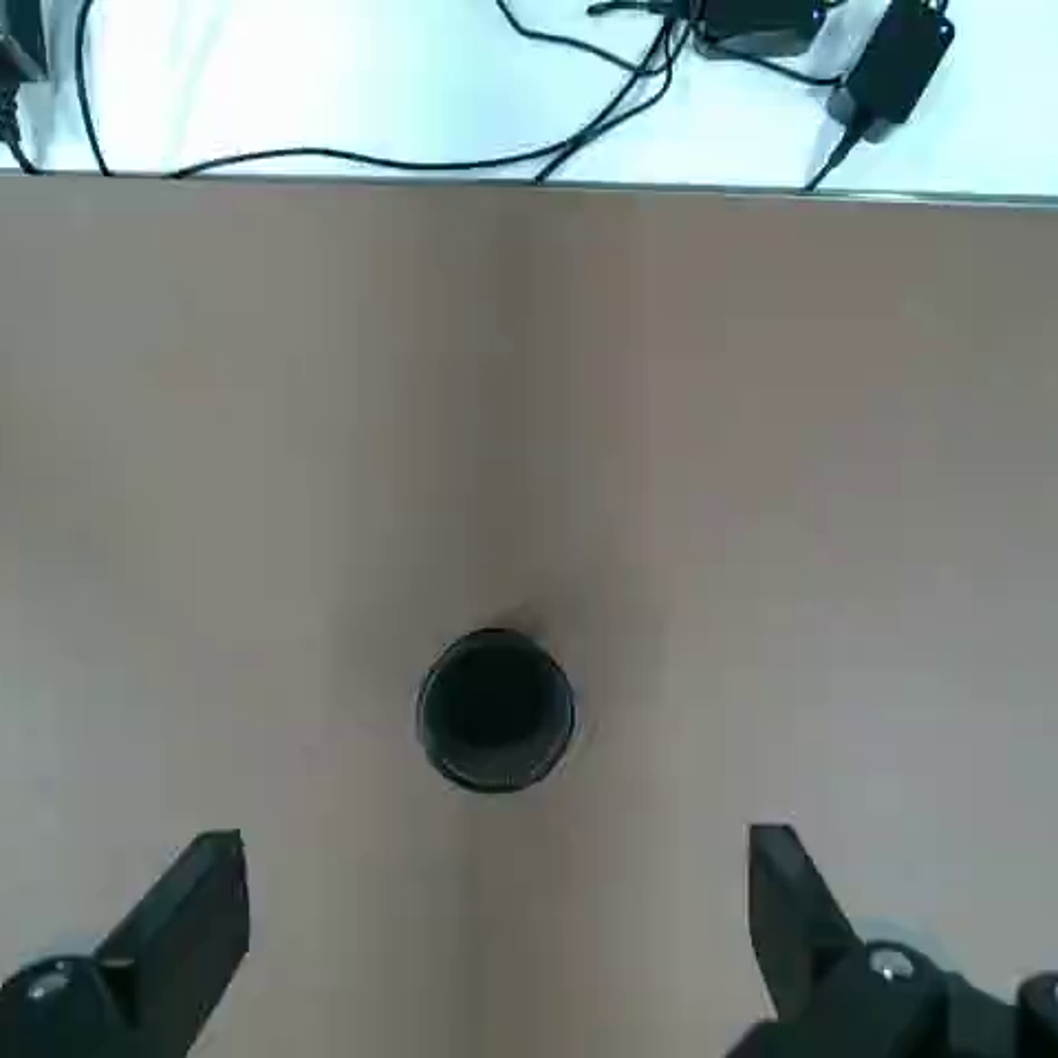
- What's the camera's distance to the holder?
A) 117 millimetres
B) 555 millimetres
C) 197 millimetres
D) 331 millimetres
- B)
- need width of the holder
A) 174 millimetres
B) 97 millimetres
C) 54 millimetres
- B)
